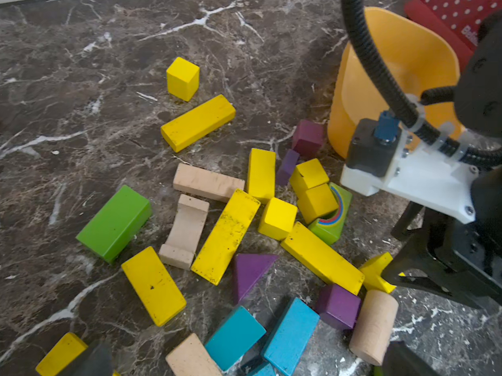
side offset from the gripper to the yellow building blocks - left: 2 cm
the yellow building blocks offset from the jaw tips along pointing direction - 16 cm
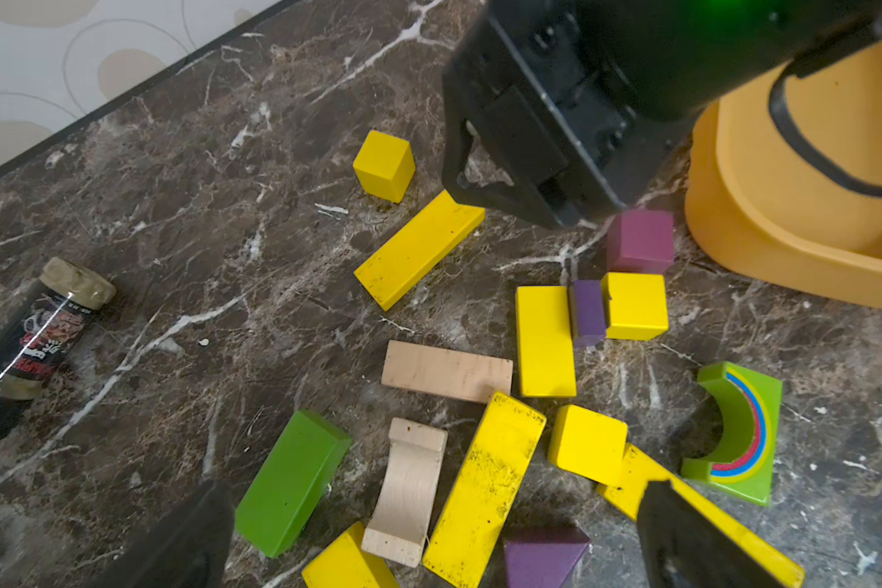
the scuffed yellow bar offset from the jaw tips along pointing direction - 8 cm
